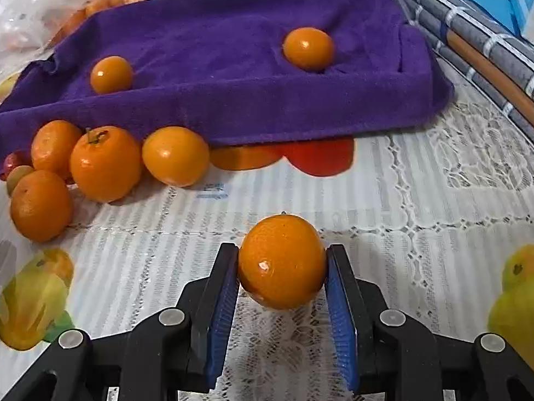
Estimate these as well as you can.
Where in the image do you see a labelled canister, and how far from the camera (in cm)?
No labelled canister in view, so I can't say.
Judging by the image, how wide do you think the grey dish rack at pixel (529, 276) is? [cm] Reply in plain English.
I can't tell, because I don't see any grey dish rack.
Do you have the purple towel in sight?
yes
